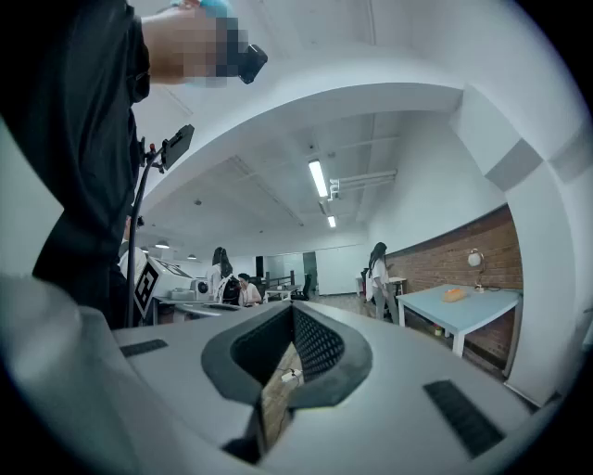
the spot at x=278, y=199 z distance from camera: 3.93m
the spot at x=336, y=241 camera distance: 5.64m
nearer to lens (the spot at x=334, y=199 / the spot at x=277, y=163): The spot at x=277, y=163
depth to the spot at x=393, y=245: 3.17m
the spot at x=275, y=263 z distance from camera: 5.62m
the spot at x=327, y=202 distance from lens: 3.66m
